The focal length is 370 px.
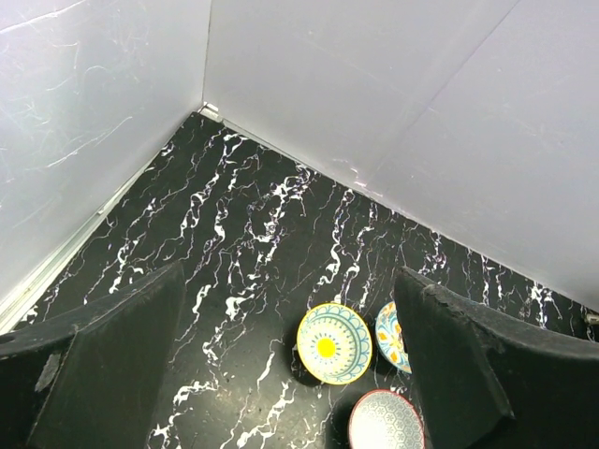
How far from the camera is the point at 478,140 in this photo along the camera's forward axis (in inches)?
24.92

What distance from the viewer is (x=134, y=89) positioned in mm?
554

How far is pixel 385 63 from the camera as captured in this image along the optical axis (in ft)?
1.96

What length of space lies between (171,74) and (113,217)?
0.869ft

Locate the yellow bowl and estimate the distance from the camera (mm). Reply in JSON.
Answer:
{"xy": [334, 343], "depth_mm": 605}

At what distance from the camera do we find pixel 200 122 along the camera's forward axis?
2.524 ft

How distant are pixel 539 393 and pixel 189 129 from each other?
770 mm

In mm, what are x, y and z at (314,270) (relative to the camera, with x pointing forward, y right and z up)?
(675, 39, -80)

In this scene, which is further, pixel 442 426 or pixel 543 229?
pixel 543 229

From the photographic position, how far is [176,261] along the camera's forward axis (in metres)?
0.61

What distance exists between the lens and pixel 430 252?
776 millimetres

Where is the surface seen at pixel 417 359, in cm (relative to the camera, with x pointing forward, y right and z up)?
(12.0, 4.1, -4.4)

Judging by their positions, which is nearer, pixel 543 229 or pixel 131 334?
pixel 131 334

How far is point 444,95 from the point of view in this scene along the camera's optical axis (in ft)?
1.97

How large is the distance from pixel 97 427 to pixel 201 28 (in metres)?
0.69

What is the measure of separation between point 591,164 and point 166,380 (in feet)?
2.44

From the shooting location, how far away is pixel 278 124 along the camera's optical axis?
767mm

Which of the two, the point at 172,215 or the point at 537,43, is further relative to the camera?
the point at 172,215
